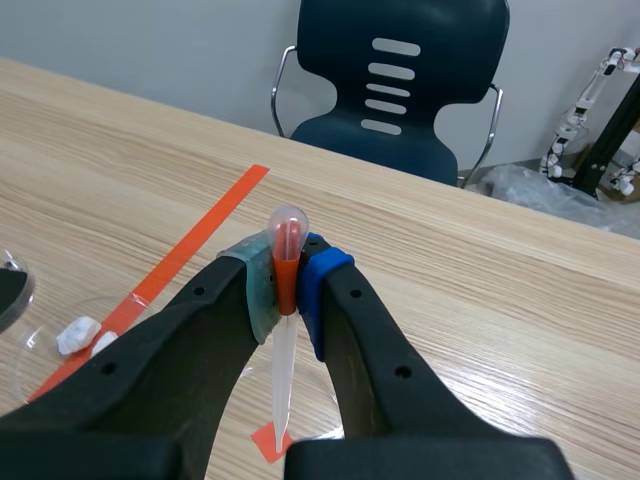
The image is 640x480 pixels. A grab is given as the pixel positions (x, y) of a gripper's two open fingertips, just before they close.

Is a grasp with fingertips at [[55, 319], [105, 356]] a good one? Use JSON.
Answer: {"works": false, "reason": "blocked"}

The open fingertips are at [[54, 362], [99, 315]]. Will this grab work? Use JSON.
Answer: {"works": true}

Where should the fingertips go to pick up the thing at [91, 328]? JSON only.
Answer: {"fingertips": [[41, 388], [116, 299]]}

